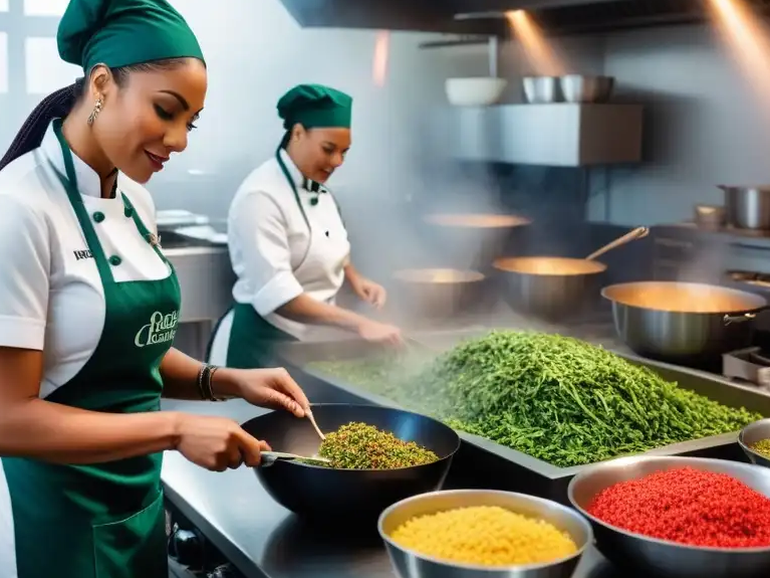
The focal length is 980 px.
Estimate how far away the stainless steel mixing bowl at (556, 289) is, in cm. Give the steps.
Edge pixels: (492, 264), (605, 271)
Actual span ≈ 30.7 cm
Span in the image = √((605 − 492)² + (271 − 264)²) = 113 px
Distance = focal length × actual span / span in the image = 980 × 30.7 / 113 = 266.2 cm
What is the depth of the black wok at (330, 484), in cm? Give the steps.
Edge pixels: (244, 427), (459, 436)
Actual span ≈ 30.4 cm
Span in the image = √((459 − 244)² + (436 − 427)²) = 215 px
Distance = focal length × actual span / span in the image = 980 × 30.4 / 215 = 138.6 cm
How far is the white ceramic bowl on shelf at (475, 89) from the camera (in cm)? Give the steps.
Edge pixels: (444, 89), (505, 88)
Actual span ≈ 28.5 cm
Span in the image = √((505 − 444)² + (89 − 88)²) = 61 px
Distance = focal length × actual span / span in the image = 980 × 28.5 / 61 = 457.9 cm
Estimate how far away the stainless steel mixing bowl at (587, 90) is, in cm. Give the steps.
Edge pixels: (560, 87), (613, 87)
Actual span ≈ 22.7 cm
Span in the image = 613 − 560 = 53 px
Distance = focal length × actual span / span in the image = 980 × 22.7 / 53 = 419.7 cm
